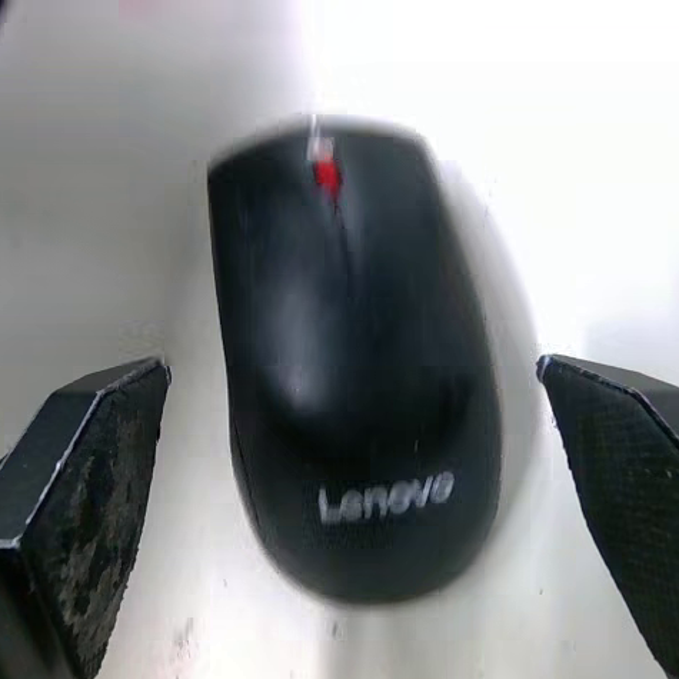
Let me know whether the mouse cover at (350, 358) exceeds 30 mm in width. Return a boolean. true
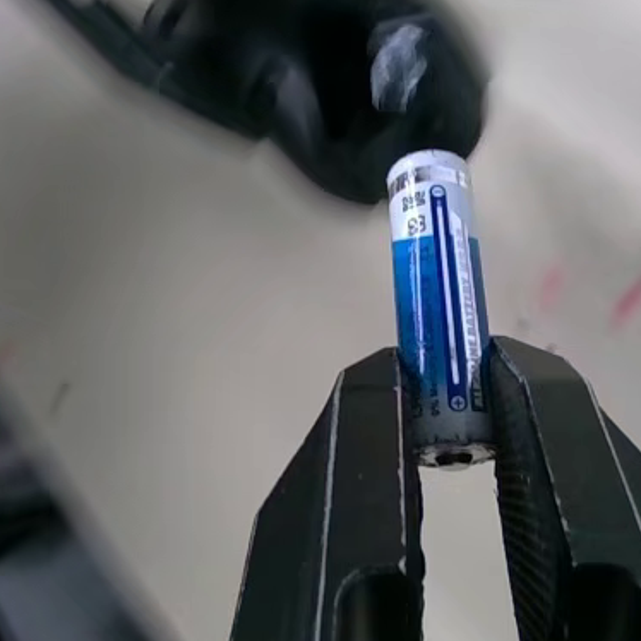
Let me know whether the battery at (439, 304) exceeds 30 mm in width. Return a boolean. false
